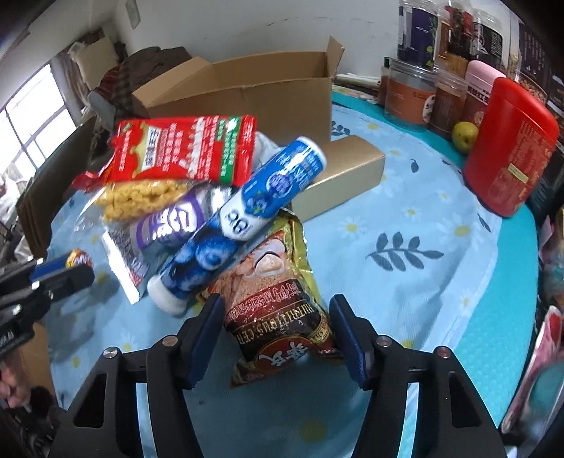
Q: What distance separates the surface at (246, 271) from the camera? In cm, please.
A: 11.2 centimeters
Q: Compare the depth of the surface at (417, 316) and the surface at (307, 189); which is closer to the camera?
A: the surface at (417, 316)
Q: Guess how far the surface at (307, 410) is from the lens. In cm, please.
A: 9.7 centimeters
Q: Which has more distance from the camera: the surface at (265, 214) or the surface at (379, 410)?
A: the surface at (265, 214)
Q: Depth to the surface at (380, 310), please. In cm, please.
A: 12.7 centimeters
